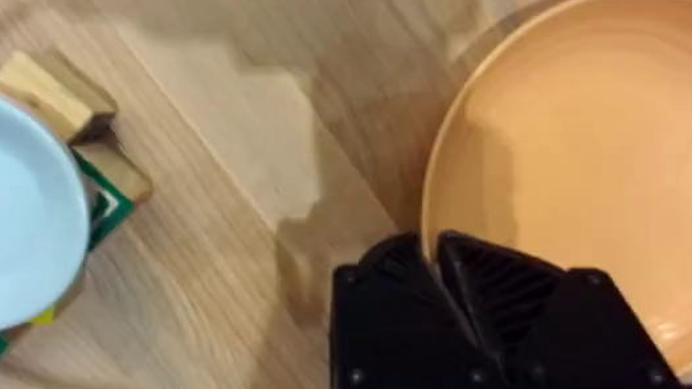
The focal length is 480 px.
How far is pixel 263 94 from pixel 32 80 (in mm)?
83

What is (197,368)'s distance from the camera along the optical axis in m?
0.218

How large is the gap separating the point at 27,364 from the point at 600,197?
27.4 centimetres

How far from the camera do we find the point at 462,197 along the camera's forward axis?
0.722 ft

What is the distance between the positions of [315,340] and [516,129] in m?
0.134

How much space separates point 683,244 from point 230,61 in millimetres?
224

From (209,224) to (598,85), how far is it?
0.181 metres

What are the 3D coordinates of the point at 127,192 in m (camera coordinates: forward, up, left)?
(0.171, 0.001, 0.079)

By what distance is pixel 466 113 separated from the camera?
212 millimetres

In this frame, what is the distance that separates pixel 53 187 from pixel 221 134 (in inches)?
2.79

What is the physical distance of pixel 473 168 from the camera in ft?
0.726

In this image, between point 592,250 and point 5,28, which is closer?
point 5,28

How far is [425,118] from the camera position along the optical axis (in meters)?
0.214

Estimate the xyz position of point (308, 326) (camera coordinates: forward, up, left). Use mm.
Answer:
(222, -61, 17)

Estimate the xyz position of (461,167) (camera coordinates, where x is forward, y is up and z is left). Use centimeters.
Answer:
(21.8, 1.2, -5.1)

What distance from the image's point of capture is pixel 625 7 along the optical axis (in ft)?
0.695

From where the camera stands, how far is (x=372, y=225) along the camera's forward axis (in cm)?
21.8

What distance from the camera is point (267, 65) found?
0.660 ft

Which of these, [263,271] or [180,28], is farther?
[263,271]

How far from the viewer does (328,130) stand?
0.685 ft
